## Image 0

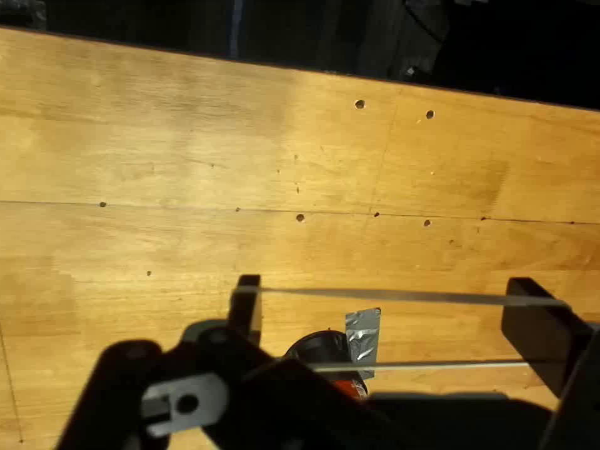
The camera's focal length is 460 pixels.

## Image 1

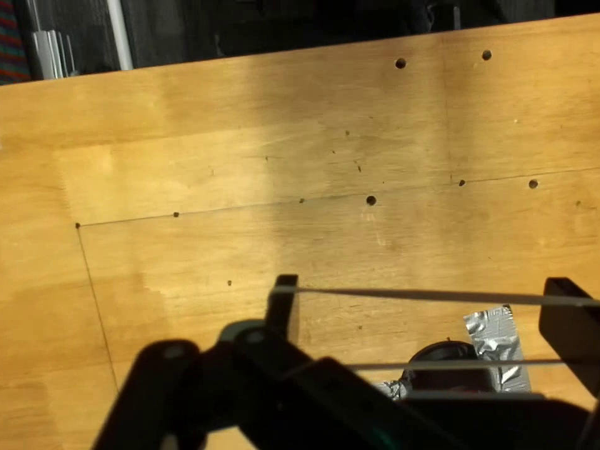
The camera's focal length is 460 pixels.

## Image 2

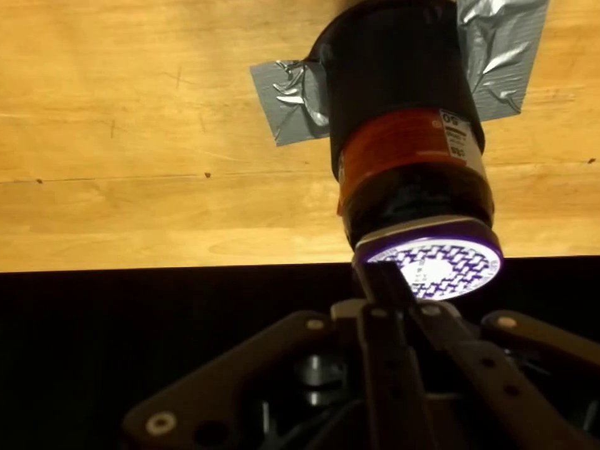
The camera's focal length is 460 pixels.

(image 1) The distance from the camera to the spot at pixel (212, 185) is 46 cm.
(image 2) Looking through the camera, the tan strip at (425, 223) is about 18 cm away.
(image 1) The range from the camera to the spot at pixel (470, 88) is 43 cm.
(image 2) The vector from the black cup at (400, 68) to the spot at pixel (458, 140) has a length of 5 cm.
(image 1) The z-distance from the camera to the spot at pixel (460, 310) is 47 cm.
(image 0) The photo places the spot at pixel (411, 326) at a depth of 62 cm.
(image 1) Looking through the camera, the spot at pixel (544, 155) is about 43 cm away.
